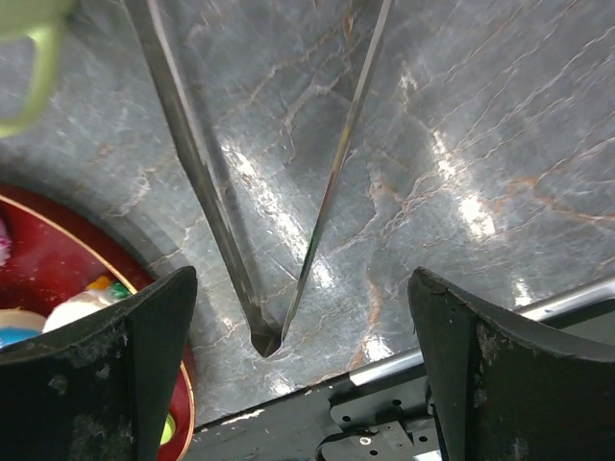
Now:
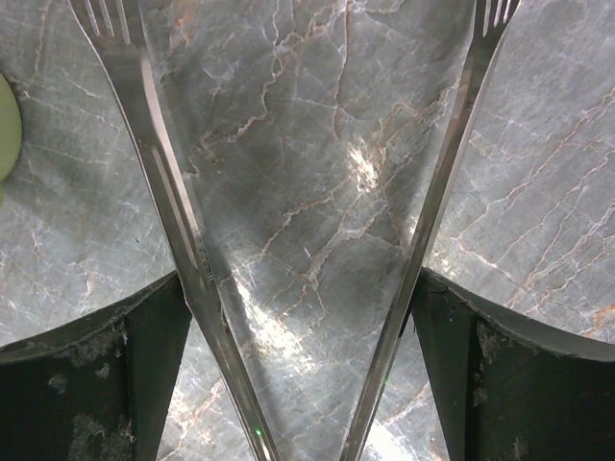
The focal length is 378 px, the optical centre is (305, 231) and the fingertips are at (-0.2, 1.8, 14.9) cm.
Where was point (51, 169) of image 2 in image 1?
[100, 12]
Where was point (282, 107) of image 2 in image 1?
out of view
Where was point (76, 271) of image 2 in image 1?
[116, 98]
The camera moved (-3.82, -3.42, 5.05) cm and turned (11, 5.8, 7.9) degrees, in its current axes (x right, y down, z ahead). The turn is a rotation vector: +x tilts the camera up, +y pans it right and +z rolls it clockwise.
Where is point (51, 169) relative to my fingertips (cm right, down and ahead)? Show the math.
In image 1: (100, 12)
Lens distortion: small
With the camera's turn undone = (100, 12) rotated by (-11, -5.8, -7.9) degrees = (44, 121)
Shift in y = 121 - 169 = -48 px
Pixels from centre = 121 - 231 = -110 px
Depth = (focal length · move down - pixels from centre · move ahead) / shift = (378 · (-3.42) - (-110) · 5.05) / (-48) = (-1292.76 - (-555.5)) / (-48) = -737.26 / (-48) = 15.4 cm
Right of the camera ≈ -10.5 cm
Down from the camera ≈ -2.6 cm
Offset = (right, down, depth) - fingertips = (-10.5, -2.6, 15.4) - (-0.2, 1.8, 14.9) = (-10.3, -4.4, 0.5) cm
If I closed now, would that point be between the fingertips? no
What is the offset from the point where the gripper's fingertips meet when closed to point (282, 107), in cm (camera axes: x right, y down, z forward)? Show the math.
In image 1: out of view, so can't triangulate
Depth by eye ≈ 13.8 cm
Right of the camera = (x - centre x) · depth / focal length = (282 - 305) · 13.8 / 378 = -0.8 cm
Down from the camera = (y - centre y) · depth / focal length = (107 - 231) · 13.8 / 378 = -4.5 cm
Offset = (right, down, depth) - fingertips = (-0.8, -4.5, 13.8) - (-0.2, 1.8, 14.9) = (-0.6, -6.3, -1.1) cm
If I closed now, would that point be between the fingertips? no
